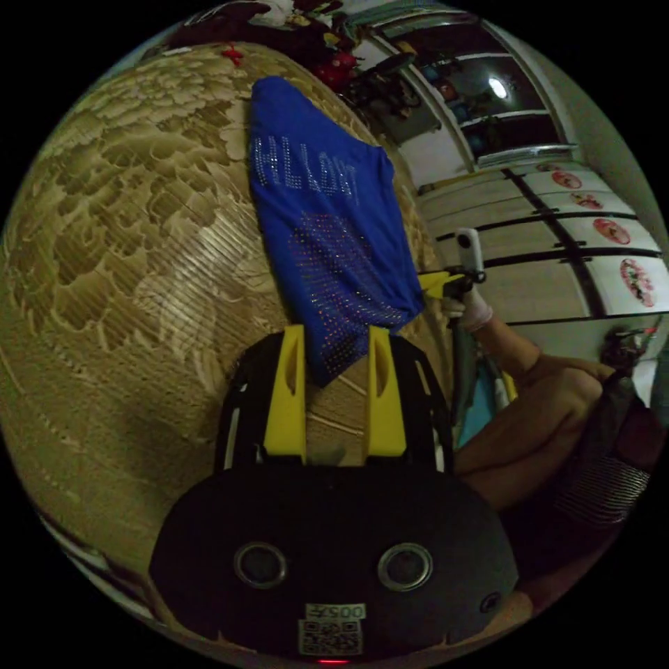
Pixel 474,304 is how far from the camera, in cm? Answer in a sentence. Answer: From the lens, pixel 474,304 is about 29.5 cm away.
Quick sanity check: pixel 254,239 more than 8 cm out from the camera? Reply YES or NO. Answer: YES
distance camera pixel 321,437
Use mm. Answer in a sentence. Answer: In this image, the depth of pixel 321,437 is roughly 150 mm.
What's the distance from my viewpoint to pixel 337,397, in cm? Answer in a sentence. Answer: The depth of pixel 337,397 is 16.6 cm.
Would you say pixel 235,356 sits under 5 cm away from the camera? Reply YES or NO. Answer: NO
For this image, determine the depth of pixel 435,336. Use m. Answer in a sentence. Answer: Pixel 435,336 sits 0.387 m from the camera.
